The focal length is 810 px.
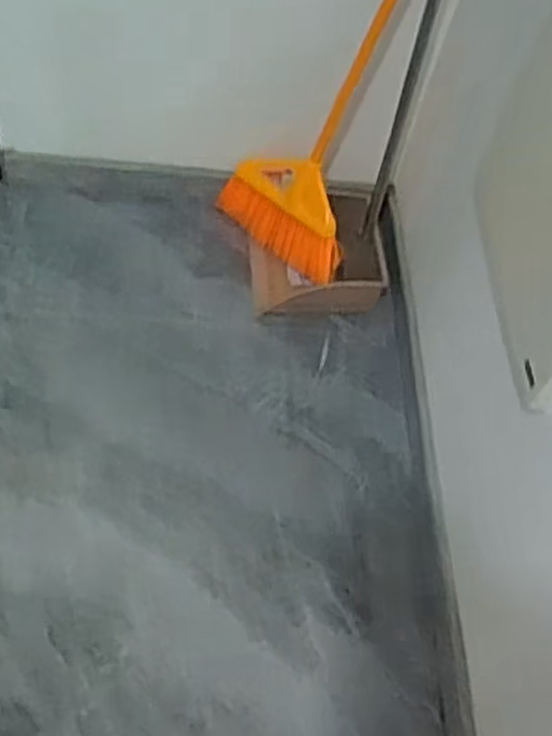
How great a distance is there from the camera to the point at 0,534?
4.237 ft

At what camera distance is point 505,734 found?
111.2 cm

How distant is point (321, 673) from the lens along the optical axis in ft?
4.089

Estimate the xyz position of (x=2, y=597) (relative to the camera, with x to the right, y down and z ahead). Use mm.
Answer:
(-424, 357, 1235)

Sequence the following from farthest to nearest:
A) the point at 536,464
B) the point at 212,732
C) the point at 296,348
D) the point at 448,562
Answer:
1. the point at 296,348
2. the point at 448,562
3. the point at 212,732
4. the point at 536,464

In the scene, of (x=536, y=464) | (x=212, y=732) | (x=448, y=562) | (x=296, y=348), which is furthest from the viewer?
(x=296, y=348)

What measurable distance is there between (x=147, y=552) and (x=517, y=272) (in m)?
0.721

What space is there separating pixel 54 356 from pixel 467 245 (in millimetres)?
783

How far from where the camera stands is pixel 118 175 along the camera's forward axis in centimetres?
181.4

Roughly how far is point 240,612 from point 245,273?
0.718m

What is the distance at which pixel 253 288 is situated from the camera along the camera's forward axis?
1.677m

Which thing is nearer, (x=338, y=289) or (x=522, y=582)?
(x=522, y=582)

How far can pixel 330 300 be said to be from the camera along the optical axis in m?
1.650

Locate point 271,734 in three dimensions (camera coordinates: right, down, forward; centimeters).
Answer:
(-0.8, 54.1, 120.0)

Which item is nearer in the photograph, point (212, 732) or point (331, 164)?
point (212, 732)

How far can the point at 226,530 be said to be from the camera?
1.383 m

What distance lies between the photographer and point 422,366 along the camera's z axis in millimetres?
1496

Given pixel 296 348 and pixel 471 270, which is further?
pixel 296 348

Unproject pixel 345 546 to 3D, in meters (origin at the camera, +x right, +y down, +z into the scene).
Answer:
(0.115, 0.300, 1.376)

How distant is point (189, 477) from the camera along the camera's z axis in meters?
1.434

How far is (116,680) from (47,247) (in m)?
0.897

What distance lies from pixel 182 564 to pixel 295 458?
0.943ft

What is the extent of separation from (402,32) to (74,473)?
998 millimetres
